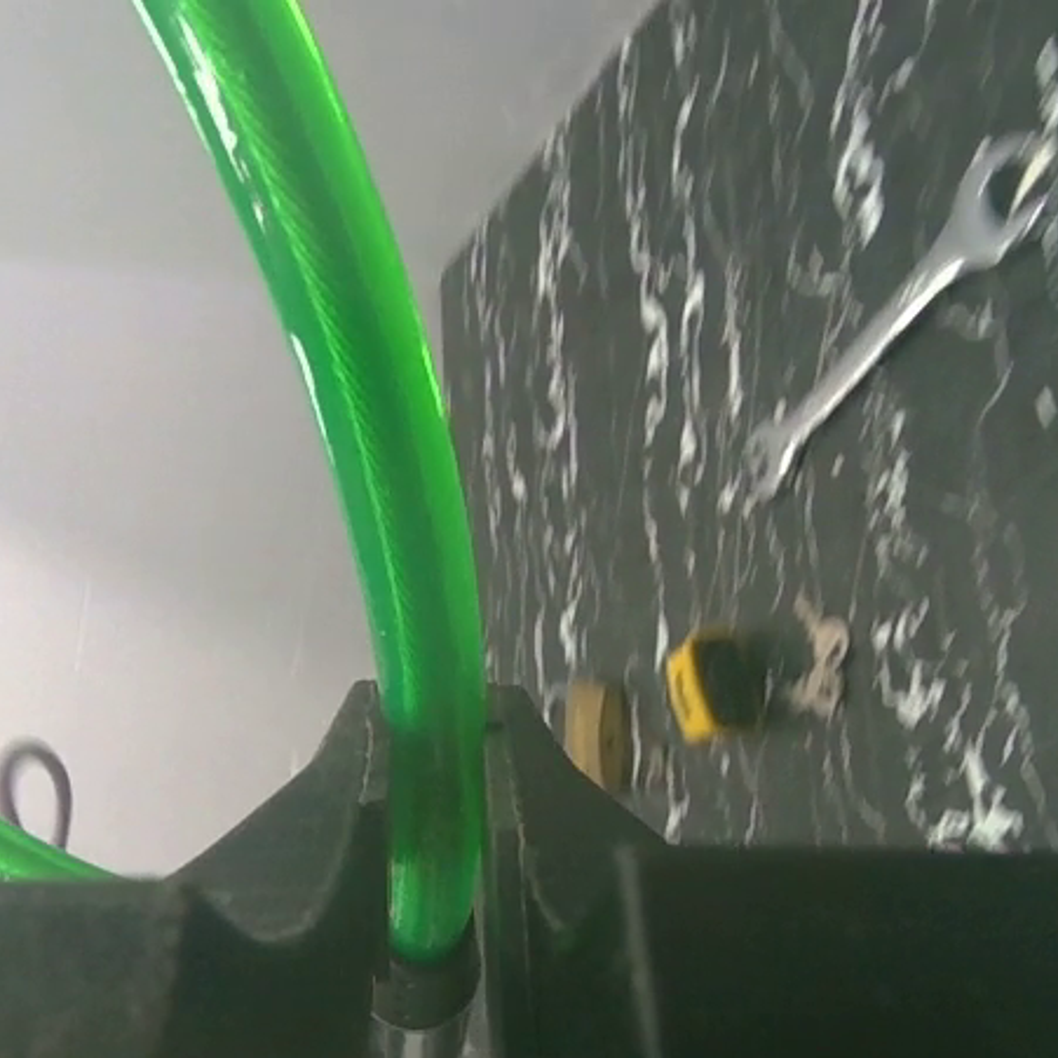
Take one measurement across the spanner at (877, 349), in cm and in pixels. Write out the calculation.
Actual size ≈ 17.7 cm
Edge pixels: (759, 497), (1038, 150)
Size in the image = sqrt((1038 - 759)^2 + (497 - 150)^2) = 445 px
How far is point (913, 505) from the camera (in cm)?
38.0
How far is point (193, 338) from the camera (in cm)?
93.7
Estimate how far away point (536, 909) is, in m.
0.071
